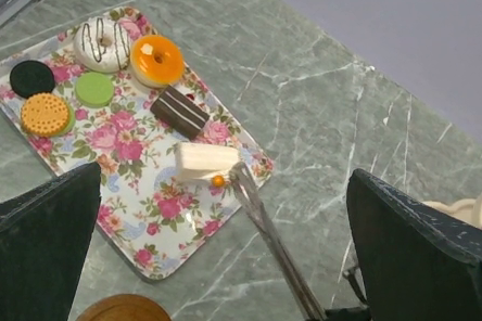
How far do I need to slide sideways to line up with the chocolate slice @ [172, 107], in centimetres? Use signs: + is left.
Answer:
7.8
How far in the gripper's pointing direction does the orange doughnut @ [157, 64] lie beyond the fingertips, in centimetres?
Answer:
30.6
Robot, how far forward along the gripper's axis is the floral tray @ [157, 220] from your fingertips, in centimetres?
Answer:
13.7
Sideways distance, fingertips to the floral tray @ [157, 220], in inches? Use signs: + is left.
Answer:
3.4
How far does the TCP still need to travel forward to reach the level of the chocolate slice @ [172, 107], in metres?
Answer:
0.258
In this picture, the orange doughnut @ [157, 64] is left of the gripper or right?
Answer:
left
